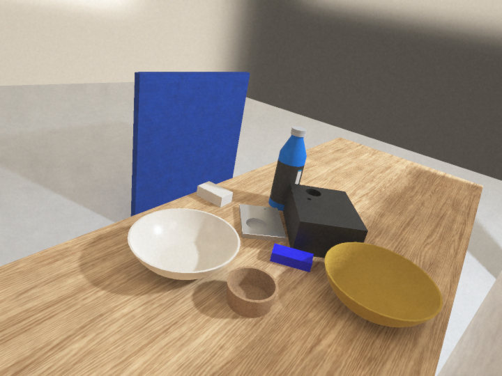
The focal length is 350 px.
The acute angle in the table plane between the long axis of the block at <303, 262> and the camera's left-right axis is 13°.
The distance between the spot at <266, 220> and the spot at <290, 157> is 13.4 centimetres.
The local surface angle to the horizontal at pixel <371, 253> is 62°.
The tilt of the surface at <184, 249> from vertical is 90°.
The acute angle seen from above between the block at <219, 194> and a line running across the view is 34°.
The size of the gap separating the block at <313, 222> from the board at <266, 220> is 0.7 centimetres.
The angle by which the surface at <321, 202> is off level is 0°.
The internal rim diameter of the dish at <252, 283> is 6.4 centimetres.
